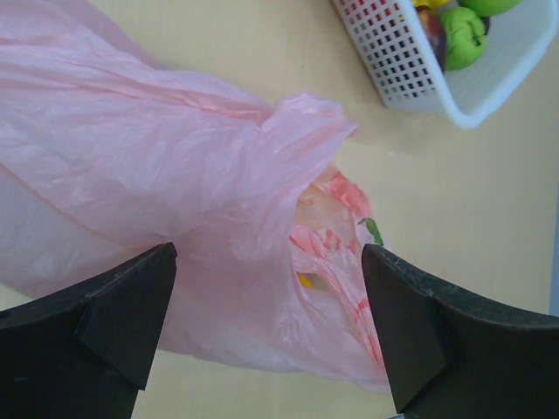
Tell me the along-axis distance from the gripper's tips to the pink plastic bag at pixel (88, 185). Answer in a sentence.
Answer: Looking down the gripper's axis, the fingertips are behind the pink plastic bag by 1.9 inches.
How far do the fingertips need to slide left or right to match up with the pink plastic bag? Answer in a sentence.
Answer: Compared with the fingertips, the pink plastic bag sits off to the side by 3.9 inches to the left.
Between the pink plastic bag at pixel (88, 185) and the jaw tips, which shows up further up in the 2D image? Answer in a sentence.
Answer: The pink plastic bag at pixel (88, 185) is further up in the 2D image.
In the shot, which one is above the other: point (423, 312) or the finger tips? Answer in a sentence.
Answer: The finger tips appear above point (423, 312) in the shot.
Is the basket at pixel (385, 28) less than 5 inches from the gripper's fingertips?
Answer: no
